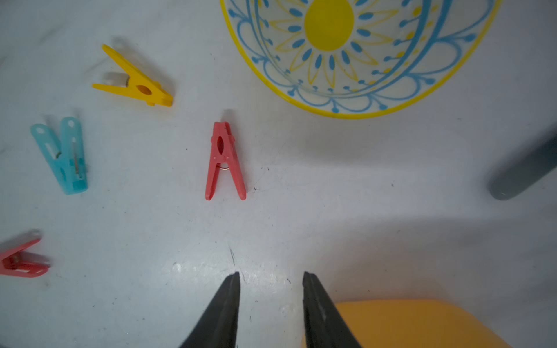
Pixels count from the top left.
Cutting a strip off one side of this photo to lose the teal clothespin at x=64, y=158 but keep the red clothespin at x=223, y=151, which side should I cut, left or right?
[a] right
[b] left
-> [b] left
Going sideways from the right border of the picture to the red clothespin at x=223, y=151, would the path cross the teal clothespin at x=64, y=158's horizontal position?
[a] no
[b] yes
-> [a] no
